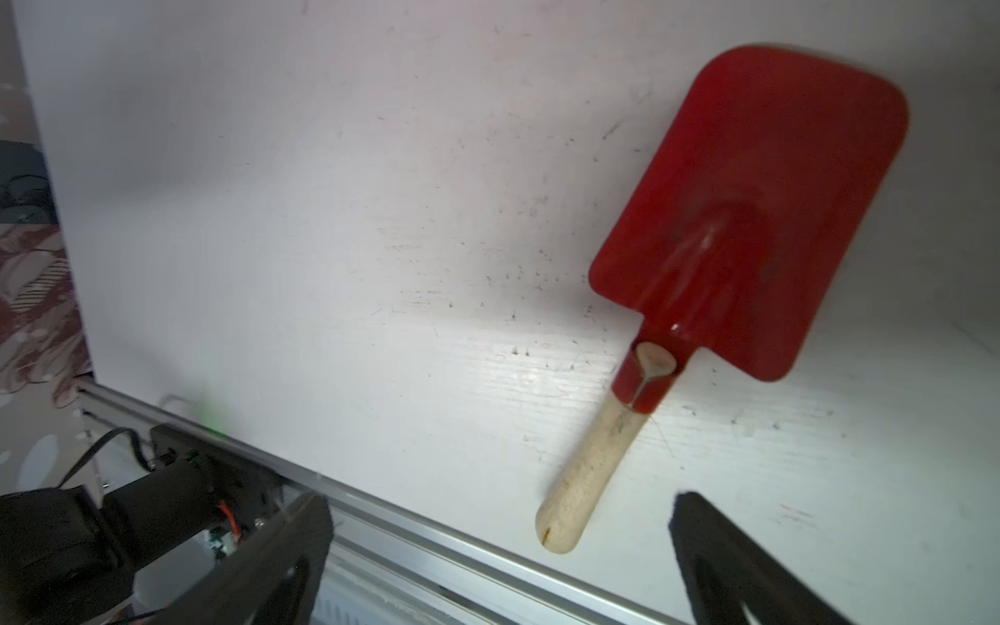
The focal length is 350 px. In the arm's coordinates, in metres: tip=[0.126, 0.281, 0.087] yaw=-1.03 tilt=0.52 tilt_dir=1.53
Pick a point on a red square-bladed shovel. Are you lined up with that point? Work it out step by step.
Red square-bladed shovel: at (758, 206)
Spot straight below the gripper: (577, 393)
Offset right in the picture ≈ 0.058 m
Offset up in the picture ≈ 0.077 m
Picture right, in the arm's axes = (cos(yaw), sin(yaw)) = (cos(-1.03), sin(-1.03)) = (0.515, -0.857)
Picture up, in the arm's axes = (-sin(yaw), cos(yaw)) = (0.857, 0.515)
Move = offset right × picture right + offset up × picture up = 0.058 × (0.515, -0.857) + 0.077 × (0.857, 0.515) = (0.096, -0.010) m
Goal = tip + move = (0.126, 0.281) + (0.096, -0.010) = (0.222, 0.271) m
Distance to move = √(0.096² + (-0.010)²) = 0.097 m
Lined up (within 0.02 m)? 0.097 ≥ 0.02, so no
